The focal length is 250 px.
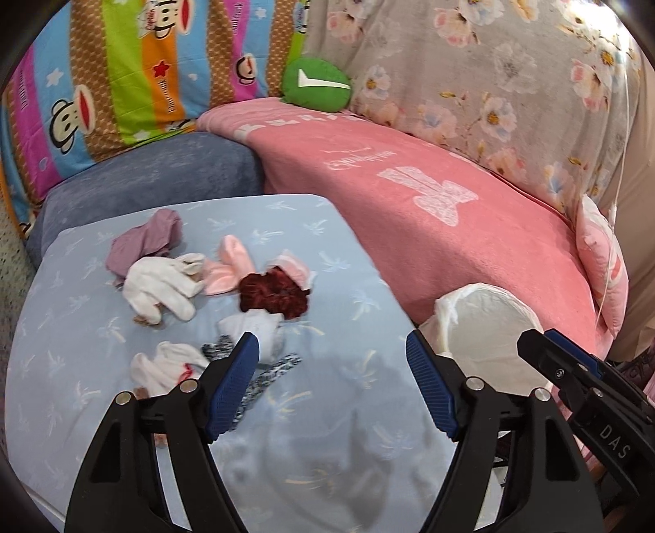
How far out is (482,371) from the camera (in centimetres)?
43.9

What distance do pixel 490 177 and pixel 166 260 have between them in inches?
39.21

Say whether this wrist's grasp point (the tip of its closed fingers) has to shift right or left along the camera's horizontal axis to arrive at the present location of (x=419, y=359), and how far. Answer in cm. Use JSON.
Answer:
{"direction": "right", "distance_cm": 3.7}

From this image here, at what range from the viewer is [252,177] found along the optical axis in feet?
2.43

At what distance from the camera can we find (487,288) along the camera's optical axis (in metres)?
0.38

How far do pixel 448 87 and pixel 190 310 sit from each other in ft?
3.62

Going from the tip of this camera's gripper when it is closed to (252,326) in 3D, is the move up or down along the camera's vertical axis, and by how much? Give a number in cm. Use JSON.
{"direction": "down", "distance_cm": 2.1}

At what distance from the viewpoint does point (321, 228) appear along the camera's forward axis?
0.44 m

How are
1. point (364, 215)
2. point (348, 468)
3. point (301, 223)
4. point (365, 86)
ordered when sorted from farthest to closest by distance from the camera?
point (365, 86), point (364, 215), point (301, 223), point (348, 468)

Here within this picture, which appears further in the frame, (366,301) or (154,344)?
(366,301)

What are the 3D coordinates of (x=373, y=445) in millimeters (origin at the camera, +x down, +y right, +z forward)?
(176, 40, 203)

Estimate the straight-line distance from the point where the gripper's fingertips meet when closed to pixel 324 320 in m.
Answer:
0.18

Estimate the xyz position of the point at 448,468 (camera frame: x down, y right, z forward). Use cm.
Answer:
(21.2, 12.2, 18.4)

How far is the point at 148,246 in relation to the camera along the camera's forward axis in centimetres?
26.1

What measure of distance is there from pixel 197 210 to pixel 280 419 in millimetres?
386

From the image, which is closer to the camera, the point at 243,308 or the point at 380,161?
the point at 243,308

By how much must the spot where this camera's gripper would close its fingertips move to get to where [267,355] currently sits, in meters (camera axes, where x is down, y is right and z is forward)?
(0.048, -0.062, 0.094)

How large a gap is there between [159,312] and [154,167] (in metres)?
0.57

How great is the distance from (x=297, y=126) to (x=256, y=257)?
597 millimetres

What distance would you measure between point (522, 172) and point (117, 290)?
122.3 cm

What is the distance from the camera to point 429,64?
0.72 metres

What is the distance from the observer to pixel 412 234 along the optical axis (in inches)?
18.37

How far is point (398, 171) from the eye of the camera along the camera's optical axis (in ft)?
1.93

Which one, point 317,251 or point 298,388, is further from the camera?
point 317,251

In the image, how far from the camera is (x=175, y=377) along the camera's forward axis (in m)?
0.18

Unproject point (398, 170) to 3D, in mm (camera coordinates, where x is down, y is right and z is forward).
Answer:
(-251, 167, 600)

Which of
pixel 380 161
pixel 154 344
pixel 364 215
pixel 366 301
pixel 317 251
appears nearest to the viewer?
pixel 154 344
